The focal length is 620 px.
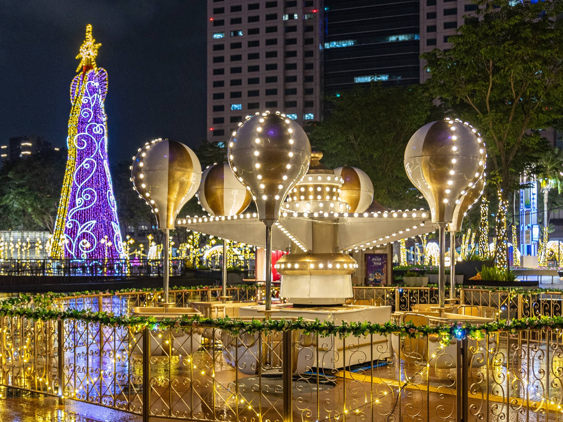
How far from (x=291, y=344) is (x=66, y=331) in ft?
11.2

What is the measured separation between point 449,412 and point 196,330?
459 cm

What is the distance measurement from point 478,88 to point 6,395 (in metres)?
19.5

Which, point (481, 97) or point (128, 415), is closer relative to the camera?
point (128, 415)

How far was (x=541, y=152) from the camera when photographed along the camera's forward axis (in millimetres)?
28245

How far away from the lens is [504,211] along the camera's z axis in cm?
2516

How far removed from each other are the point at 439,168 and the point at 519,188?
2214 centimetres

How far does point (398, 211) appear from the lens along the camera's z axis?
1115 centimetres

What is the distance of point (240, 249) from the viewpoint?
42692mm

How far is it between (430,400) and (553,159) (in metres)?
52.4

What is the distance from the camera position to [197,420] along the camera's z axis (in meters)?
7.17

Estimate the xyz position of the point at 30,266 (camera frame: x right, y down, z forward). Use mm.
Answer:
(-14914, 3348, 37598)

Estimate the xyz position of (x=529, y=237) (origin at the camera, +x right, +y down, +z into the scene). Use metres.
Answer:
(29.21, 3.11, 70.91)

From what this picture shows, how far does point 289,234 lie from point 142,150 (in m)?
3.31

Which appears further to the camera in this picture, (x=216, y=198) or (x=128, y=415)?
(x=216, y=198)

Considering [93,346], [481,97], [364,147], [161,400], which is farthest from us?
[364,147]

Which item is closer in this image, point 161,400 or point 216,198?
point 161,400

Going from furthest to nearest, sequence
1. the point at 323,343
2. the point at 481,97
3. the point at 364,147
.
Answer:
the point at 364,147, the point at 481,97, the point at 323,343

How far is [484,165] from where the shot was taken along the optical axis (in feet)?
35.2

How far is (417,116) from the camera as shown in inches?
1231

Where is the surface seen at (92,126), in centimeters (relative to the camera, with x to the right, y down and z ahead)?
(-1053, -473, 3524)

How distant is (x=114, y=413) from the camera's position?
313 inches

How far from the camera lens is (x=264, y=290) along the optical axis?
1571 cm
